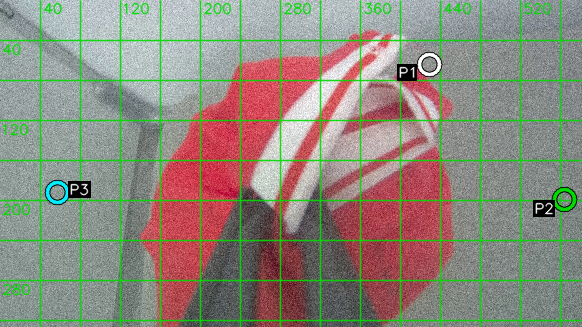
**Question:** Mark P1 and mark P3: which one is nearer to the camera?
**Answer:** mark P1

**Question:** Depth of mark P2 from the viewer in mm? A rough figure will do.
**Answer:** 280 millimetres

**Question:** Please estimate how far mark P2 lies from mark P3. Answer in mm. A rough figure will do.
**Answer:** 735 millimetres

